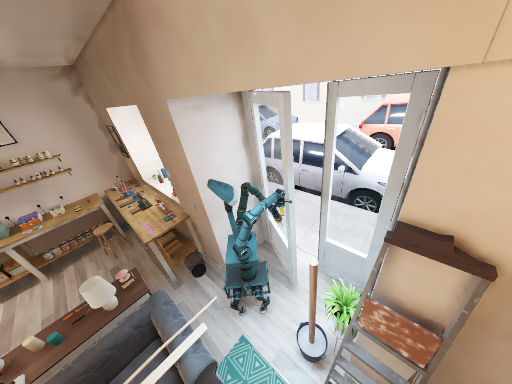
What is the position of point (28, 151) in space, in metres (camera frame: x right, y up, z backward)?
(-3.616, 0.644, -2.899)

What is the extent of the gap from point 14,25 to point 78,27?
0.405 meters

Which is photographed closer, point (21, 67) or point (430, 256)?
point (430, 256)

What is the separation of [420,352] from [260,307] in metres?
1.717

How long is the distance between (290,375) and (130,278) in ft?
5.983

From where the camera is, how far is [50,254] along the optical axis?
10.121ft

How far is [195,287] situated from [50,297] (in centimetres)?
229.2

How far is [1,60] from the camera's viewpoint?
218.9 cm

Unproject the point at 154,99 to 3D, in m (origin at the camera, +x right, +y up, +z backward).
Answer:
(-0.881, 0.803, -1.584)

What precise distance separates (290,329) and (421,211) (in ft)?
6.529

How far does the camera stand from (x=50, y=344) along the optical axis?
1.533 meters

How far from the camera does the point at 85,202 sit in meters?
3.362

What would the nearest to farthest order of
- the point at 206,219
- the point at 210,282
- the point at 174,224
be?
the point at 206,219 → the point at 174,224 → the point at 210,282

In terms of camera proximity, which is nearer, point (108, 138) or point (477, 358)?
point (477, 358)

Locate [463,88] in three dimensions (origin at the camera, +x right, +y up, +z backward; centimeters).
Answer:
(50.2, 25.1, -44.2)

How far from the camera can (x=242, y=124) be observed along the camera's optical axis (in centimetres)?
210.1

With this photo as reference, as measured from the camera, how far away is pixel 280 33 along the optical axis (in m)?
0.646

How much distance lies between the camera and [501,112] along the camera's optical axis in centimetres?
42.2

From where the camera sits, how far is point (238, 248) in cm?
152.3

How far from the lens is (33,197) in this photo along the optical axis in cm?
306.6

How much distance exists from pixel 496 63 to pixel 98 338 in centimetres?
264.7

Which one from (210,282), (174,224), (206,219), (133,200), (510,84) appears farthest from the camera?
(133,200)

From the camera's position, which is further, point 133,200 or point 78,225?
point 78,225
